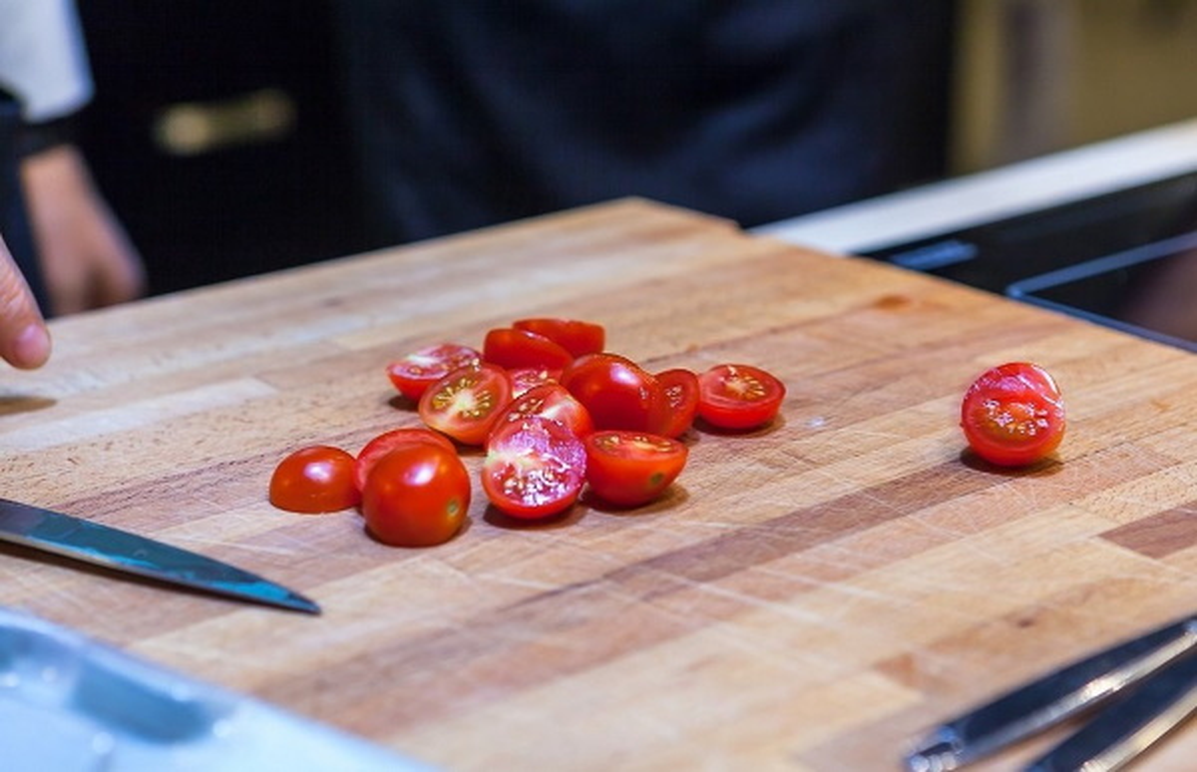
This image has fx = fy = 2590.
How far is the spot at pixel (485, 411) to the whole cherry tomato @ (1012, 415)?
1) 0.15 m
2) 0.10 m
3) 0.07 m
1

Need depth of the whole cherry tomato @ (1012, 415) from the camera.
1) 0.71 m
2) 1.17 m
1

From this vantage point, how far off is the spot at pixel (485, 411)?
1) 0.38 m
2) 0.75 m
2

How far does the camera sit from the sliced tomato @ (415, 495)?
1) 1.18 m
2) 0.39 m
3) 0.68 m
4) 0.22 m
3

What's the range from the camera to the spot at pixel (1044, 465)?
1) 0.72 m
2) 0.51 m
1

Depth reading at the spot at pixel (1072, 340)?
1) 0.82 m
2) 1.22 m
3) 0.55 m
4) 0.37 m
1

How far is the spot at pixel (1180, 286) from where the picture was taken?
1) 1.91 m
2) 0.88 m
2

